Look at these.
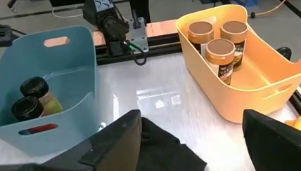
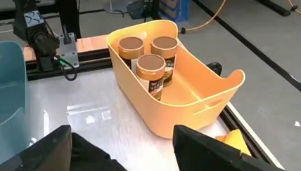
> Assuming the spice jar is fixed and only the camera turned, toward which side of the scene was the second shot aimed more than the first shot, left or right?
right
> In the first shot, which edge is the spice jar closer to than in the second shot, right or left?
right
